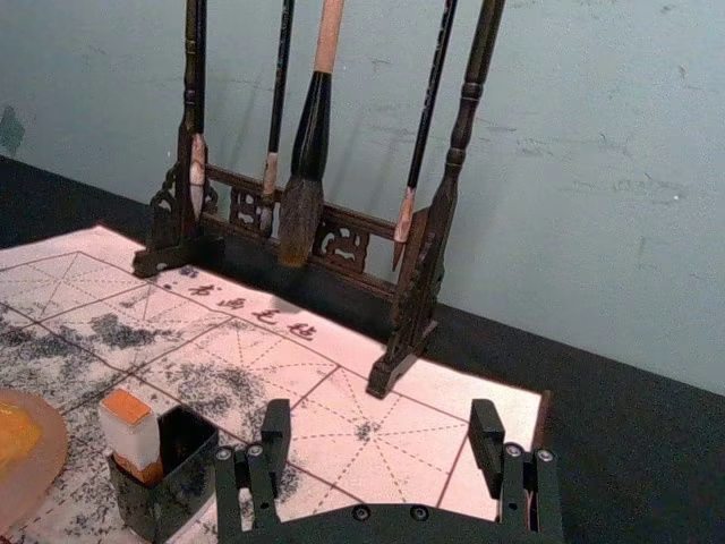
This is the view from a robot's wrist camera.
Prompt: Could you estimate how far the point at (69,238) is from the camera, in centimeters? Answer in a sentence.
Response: The estimated depth of the point at (69,238) from the camera is 46.3 cm.

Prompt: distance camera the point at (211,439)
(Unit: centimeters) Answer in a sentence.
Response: From the lens, the point at (211,439) is about 19.6 cm away.

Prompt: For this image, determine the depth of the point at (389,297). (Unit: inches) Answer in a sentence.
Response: From where the picture was taken, the point at (389,297) is about 13.2 in away.

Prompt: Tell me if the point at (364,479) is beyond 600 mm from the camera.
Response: No

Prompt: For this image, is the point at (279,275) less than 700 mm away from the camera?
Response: Yes

